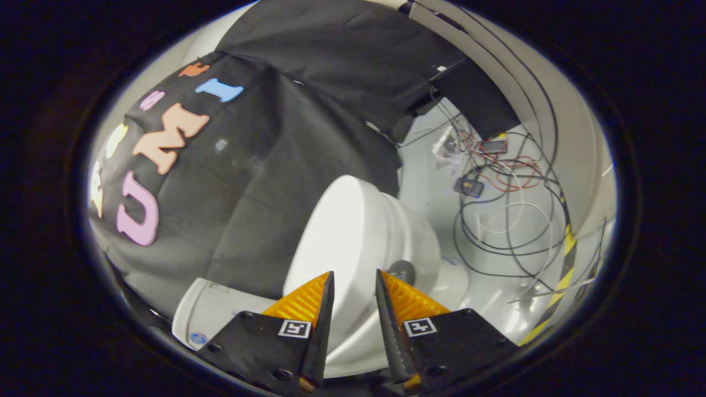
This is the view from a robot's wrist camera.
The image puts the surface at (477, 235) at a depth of 17.5 inches.
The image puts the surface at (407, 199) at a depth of 33.8 inches.
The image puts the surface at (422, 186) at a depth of 31.3 inches.
